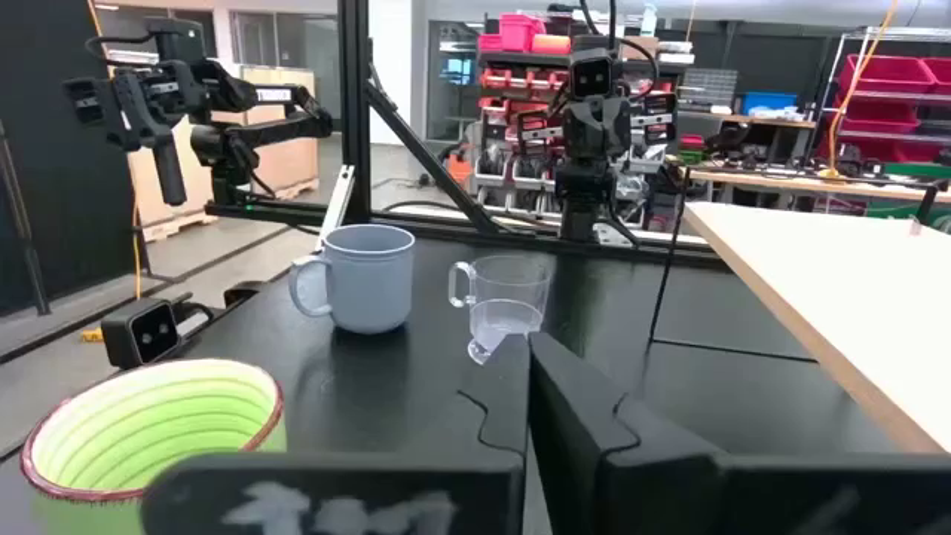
[request] In comparison with the lime-green mug at [180, 409], is the grey-blue mug at [364, 259] positioned left or right in the photo?
[reply] Right.
[request] To be placed on the handle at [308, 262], does the lime-green mug at [180, 409] have to go down or up in the frame?
[reply] Up.
[request] Is the handle offset to the right relative to the end effector? Answer yes or no.
[reply] No.
[request] Quick one: is the lime-green mug at [180, 409] closer to the lens than the grey-blue mug at [364, 259], or farther?
[reply] Closer.
